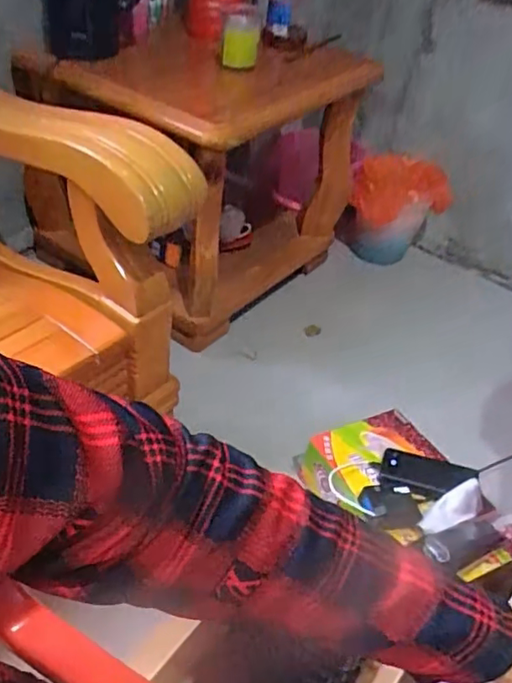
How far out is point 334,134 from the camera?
1.66 metres

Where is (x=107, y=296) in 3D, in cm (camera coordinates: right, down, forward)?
(-24.8, -6.7, 94.5)

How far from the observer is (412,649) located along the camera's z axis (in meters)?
0.33

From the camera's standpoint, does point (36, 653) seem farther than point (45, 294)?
No

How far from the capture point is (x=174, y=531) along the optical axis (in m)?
0.30

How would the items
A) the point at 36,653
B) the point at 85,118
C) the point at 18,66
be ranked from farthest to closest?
the point at 18,66, the point at 85,118, the point at 36,653

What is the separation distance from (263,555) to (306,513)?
3.5 centimetres

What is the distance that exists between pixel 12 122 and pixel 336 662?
37.86 inches

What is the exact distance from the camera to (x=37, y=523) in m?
0.22

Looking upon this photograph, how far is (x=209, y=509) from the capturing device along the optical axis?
0.30 m

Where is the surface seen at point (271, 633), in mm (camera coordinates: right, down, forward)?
(27, 453, 827)

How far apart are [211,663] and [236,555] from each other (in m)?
0.61

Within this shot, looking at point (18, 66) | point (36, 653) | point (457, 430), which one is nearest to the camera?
point (36, 653)

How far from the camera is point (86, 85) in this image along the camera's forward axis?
4.092 ft

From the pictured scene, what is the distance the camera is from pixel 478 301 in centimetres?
201.4

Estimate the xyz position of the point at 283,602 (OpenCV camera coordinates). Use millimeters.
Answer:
(16, 153, 315)

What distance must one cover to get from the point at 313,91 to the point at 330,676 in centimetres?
127.0

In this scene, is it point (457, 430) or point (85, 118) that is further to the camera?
point (457, 430)

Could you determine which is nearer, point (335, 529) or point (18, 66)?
point (335, 529)

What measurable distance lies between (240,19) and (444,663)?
1416 millimetres

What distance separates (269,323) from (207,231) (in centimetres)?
48.1

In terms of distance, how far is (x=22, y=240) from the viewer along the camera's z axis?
62.23 inches

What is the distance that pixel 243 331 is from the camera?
65.21 inches
